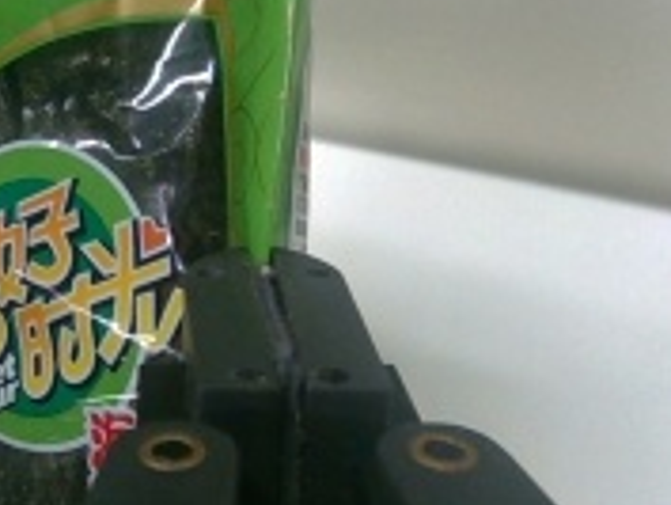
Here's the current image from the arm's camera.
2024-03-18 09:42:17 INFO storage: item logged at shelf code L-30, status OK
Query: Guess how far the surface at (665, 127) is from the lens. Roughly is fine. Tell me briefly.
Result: Around 18 centimeters.
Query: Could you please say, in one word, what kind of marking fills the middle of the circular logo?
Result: Writing
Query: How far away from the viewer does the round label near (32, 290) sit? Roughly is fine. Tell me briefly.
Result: The depth is 13 centimeters.
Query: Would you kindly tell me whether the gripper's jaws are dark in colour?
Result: Yes, they are.
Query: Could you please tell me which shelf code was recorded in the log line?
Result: Shelf code L-30
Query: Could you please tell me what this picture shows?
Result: A black gripper with its jaws closed is in front of a shiny green package with a round logo, beside a plain white surface.
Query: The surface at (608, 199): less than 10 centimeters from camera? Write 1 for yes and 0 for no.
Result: 0
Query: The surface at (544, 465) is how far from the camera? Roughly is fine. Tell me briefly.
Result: The depth is 18 centimeters.
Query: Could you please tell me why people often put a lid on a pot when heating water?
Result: A lid keeps the heat in, so the water boils sooner.
